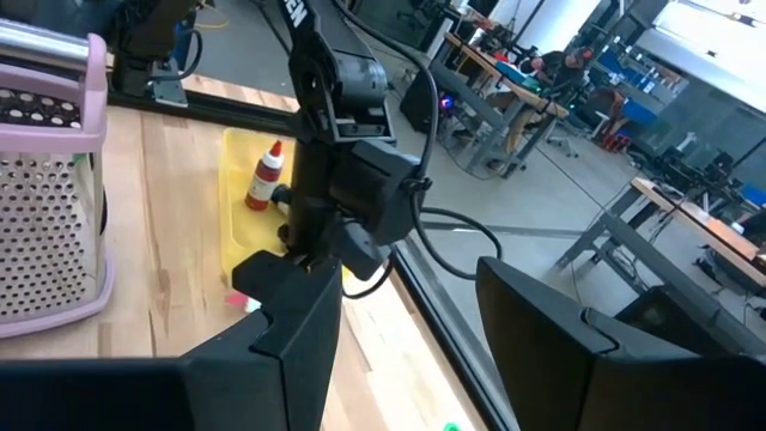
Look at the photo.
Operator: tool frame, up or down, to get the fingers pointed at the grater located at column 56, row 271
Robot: down
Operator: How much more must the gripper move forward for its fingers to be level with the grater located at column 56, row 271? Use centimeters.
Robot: 18.8 centimeters
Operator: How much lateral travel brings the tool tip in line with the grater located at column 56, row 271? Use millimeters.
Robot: left: 281 millimeters
